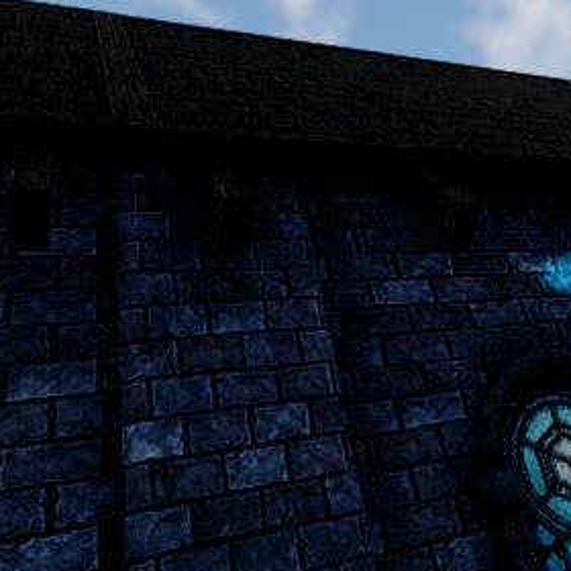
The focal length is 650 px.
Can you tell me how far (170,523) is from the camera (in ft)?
9.84

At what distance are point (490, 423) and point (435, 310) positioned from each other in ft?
2.55

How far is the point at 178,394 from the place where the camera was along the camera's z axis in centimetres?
325

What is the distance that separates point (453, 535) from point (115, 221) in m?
2.46

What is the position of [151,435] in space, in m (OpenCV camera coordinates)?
(-0.55, 0.64, 3.15)

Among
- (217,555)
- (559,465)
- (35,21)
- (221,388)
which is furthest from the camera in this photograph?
(35,21)

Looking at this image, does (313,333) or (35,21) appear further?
(35,21)

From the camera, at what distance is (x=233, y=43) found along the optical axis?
255 inches

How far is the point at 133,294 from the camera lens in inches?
135

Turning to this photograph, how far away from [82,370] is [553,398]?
107 inches

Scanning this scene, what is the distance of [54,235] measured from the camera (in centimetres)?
372

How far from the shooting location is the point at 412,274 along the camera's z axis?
4164 millimetres

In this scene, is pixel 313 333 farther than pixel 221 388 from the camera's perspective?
Yes

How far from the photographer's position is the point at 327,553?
121 inches

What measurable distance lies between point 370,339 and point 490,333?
841mm

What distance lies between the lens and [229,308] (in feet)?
11.5

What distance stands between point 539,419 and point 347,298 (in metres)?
1.40

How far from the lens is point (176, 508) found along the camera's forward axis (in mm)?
3030

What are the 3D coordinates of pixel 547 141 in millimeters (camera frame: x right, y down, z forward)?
(2090, -1141, 4836)

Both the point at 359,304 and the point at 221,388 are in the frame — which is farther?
the point at 359,304

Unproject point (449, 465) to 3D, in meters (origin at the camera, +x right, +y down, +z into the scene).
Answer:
(0.92, 0.99, 3.62)

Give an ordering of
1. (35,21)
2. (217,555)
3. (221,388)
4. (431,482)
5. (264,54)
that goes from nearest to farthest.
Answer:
1. (217,555)
2. (221,388)
3. (431,482)
4. (35,21)
5. (264,54)

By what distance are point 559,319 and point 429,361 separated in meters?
1.12
